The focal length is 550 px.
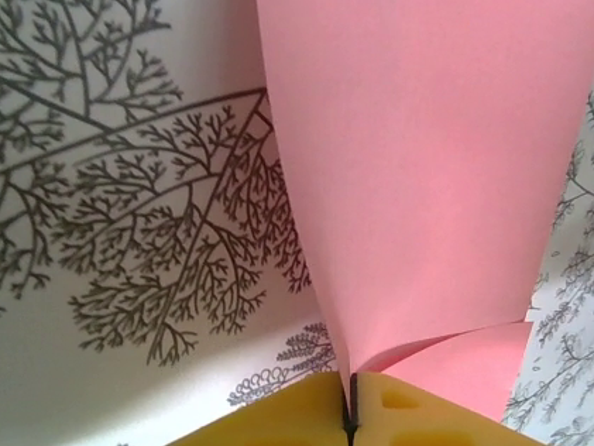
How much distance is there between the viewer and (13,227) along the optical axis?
72 mm

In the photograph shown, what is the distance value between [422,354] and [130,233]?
2.99 inches

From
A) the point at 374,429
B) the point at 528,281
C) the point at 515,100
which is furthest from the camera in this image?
the point at 528,281

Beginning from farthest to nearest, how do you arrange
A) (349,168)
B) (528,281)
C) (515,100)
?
(528,281)
(515,100)
(349,168)

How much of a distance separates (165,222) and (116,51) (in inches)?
1.02

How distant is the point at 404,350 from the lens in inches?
4.84

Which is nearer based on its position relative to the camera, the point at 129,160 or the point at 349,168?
the point at 129,160

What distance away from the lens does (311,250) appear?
10.2cm

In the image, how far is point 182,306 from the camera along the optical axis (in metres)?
0.092

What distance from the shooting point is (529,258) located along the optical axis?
0.148 m

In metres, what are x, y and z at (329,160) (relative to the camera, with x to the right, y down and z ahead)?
(0.006, -0.011, 0.094)

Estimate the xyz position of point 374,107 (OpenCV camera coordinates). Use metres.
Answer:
(0.014, -0.020, 0.096)

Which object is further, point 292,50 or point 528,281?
point 528,281

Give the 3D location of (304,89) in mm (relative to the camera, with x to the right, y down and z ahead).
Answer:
(1, -21, 87)

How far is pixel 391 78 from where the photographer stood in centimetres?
9.5

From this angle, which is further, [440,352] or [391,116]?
[440,352]

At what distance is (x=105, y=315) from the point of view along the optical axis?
0.278 ft

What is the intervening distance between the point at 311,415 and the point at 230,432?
0.011 m

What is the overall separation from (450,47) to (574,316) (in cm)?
13.4

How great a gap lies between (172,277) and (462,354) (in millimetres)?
82

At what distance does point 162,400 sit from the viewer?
0.321 ft

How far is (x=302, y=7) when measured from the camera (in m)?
0.081

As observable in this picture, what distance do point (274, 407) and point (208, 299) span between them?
0.024 metres
